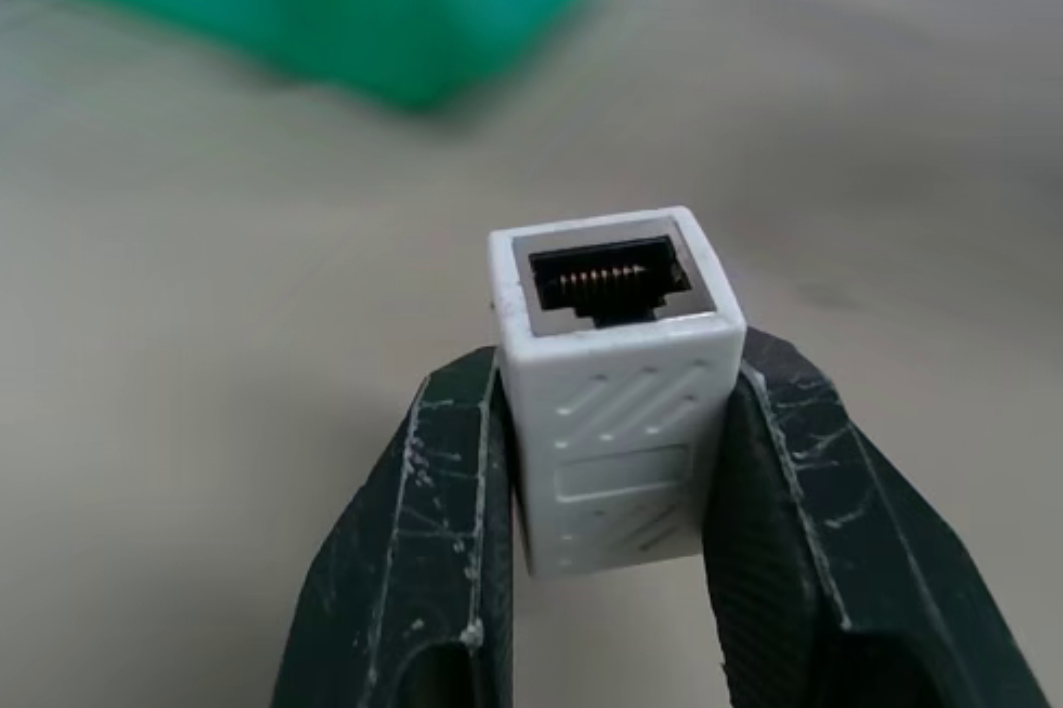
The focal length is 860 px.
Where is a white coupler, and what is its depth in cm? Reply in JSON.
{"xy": [615, 379], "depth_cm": 7.6}
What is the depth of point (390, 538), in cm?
6.4
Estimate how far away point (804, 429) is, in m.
0.071
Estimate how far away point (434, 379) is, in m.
0.082
